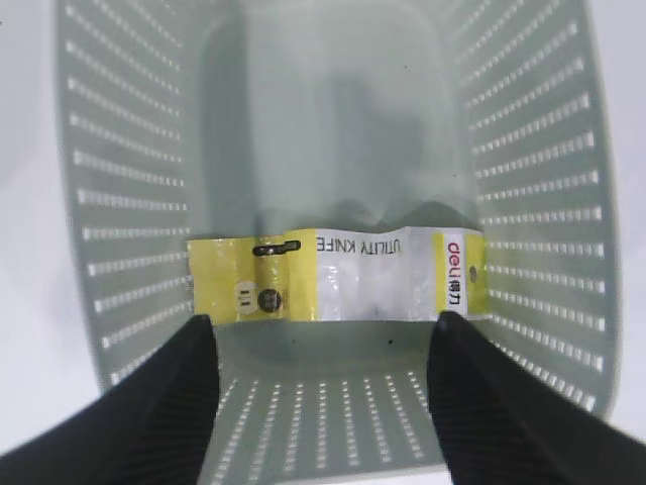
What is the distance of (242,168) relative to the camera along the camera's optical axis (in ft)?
0.767

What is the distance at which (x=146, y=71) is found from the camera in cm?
19.9

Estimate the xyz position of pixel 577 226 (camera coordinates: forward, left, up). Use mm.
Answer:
(163, -82, -1)

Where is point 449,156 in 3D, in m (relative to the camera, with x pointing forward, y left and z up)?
(0.233, -0.058, 0.031)

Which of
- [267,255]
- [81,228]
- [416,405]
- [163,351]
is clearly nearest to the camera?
[163,351]

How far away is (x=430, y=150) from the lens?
234mm

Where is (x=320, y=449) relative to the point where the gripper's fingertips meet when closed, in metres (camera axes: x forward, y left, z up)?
(0.052, 0.000, -0.053)

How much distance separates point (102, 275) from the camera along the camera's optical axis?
15.5 centimetres

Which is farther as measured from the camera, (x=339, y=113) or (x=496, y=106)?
(x=339, y=113)

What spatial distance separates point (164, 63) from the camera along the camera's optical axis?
0.213 metres

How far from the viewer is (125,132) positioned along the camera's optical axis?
0.181 m

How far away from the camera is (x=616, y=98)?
235 mm

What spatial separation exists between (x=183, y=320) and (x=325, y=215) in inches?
3.08

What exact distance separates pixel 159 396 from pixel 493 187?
17.3cm

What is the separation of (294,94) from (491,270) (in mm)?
121

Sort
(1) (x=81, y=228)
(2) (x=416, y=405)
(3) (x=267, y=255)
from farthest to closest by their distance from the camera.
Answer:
(3) (x=267, y=255) > (2) (x=416, y=405) > (1) (x=81, y=228)

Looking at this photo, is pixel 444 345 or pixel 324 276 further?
pixel 324 276

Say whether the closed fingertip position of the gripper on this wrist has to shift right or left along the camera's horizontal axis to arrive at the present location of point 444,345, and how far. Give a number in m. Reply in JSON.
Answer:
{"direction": "right", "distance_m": 0.026}

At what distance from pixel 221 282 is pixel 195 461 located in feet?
0.414

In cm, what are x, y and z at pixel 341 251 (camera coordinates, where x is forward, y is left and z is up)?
(21.1, -0.7, -1.2)

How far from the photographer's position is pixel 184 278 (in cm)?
21.2

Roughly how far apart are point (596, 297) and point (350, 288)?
3.66 inches

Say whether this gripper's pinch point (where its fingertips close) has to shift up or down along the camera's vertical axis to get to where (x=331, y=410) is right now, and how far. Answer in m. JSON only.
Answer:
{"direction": "down", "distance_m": 0.050}

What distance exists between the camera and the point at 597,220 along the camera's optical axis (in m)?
0.153

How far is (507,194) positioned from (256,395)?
136 millimetres

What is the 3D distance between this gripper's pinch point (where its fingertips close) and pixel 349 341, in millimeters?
115
